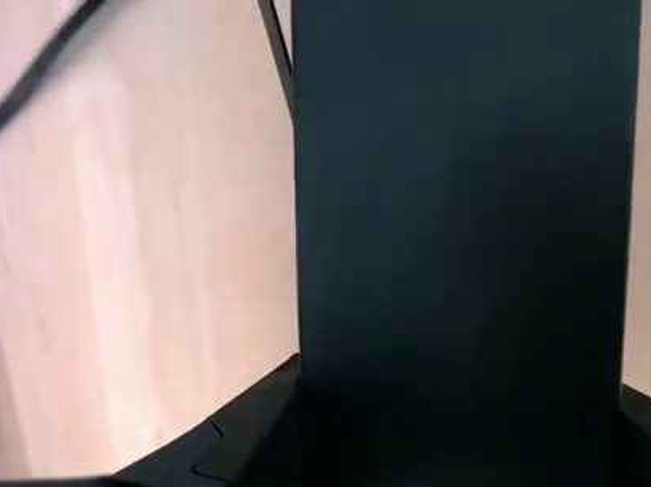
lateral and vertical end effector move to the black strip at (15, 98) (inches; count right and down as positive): [-5.3, -2.3]
